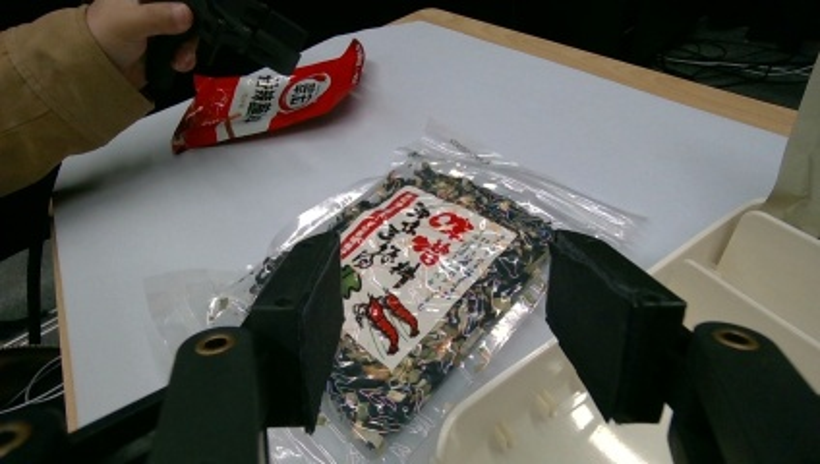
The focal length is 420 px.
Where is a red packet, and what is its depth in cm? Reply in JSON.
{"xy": [246, 105], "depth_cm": 48.0}
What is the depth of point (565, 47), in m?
0.515
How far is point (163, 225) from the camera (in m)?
0.365
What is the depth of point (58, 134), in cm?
35.4
